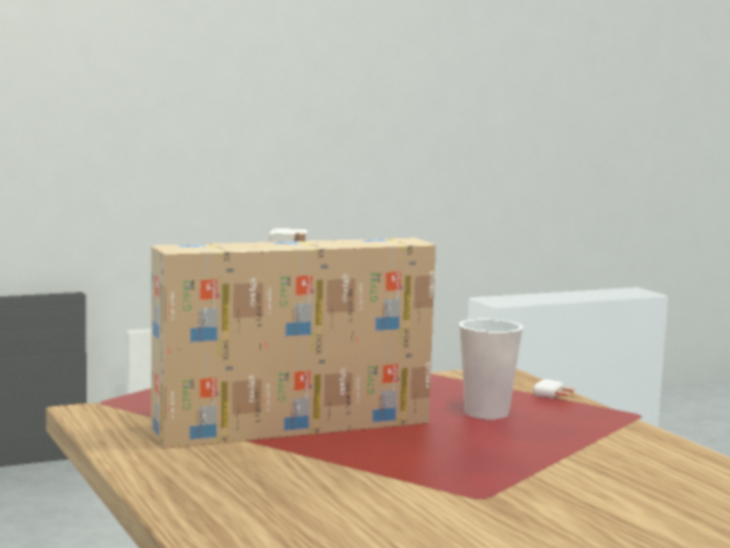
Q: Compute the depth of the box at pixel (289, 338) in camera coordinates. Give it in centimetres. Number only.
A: 128
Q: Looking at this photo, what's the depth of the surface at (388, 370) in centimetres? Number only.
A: 133
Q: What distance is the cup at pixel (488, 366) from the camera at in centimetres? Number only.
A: 137
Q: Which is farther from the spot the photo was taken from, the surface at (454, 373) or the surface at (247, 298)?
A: surface at (454, 373)
